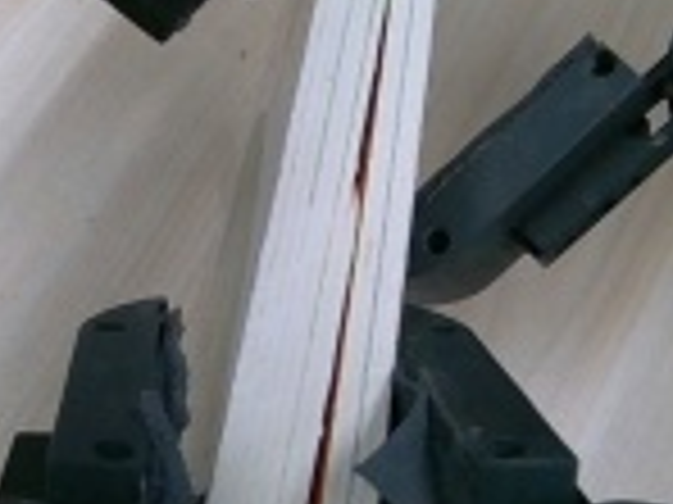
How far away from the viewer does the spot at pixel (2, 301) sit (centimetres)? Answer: 21.1
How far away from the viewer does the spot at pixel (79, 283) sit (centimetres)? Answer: 21.8
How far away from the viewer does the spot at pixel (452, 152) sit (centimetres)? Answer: 25.7
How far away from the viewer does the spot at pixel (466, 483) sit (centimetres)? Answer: 7.8
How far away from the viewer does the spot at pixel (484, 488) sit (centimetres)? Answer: 7.6
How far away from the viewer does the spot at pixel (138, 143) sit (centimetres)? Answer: 23.7
